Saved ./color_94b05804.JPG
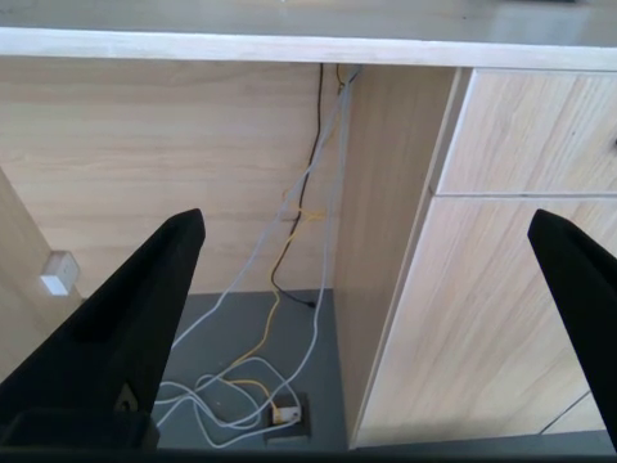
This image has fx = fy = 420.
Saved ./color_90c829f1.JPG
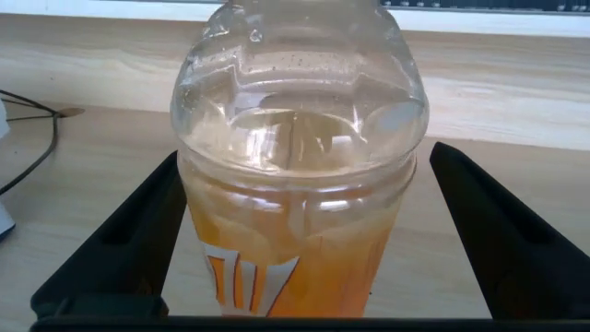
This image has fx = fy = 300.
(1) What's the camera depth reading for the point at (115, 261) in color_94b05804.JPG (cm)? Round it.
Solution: 118
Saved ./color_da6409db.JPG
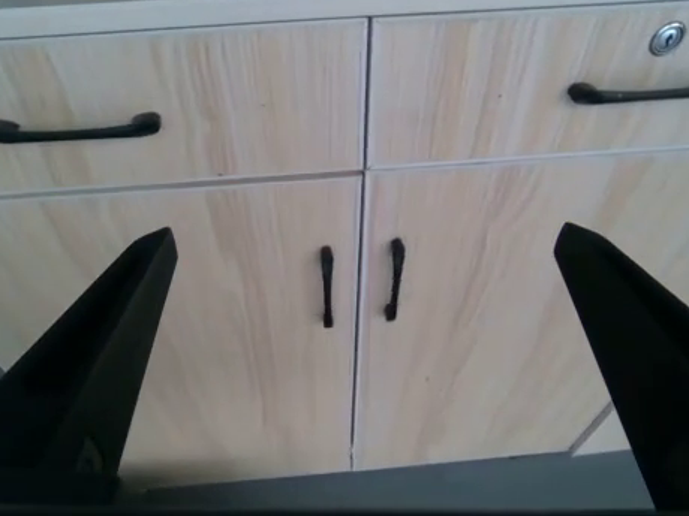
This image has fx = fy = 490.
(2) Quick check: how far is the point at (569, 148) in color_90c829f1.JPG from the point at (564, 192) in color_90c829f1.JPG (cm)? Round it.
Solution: 14
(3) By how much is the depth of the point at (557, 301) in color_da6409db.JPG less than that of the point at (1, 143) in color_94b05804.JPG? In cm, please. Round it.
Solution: 17
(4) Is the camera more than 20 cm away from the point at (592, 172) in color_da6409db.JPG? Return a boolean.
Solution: True
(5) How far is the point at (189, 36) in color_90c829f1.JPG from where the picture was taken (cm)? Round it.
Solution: 47
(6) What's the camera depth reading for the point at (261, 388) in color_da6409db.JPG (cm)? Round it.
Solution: 81
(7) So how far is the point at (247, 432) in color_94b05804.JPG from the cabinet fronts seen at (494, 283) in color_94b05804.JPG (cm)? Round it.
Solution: 78
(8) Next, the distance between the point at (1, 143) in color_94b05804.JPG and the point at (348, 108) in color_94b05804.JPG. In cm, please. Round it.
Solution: 71
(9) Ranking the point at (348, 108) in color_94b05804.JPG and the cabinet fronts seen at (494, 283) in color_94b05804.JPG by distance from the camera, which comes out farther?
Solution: point at (348, 108) in color_94b05804.JPG
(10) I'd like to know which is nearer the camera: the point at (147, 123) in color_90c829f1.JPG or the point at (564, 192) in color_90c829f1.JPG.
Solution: point at (564, 192) in color_90c829f1.JPG
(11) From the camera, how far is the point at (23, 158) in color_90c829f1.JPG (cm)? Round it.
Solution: 38
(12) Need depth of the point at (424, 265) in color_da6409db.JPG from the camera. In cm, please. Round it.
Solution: 61
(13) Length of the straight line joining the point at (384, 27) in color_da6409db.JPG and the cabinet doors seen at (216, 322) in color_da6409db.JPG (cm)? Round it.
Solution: 42
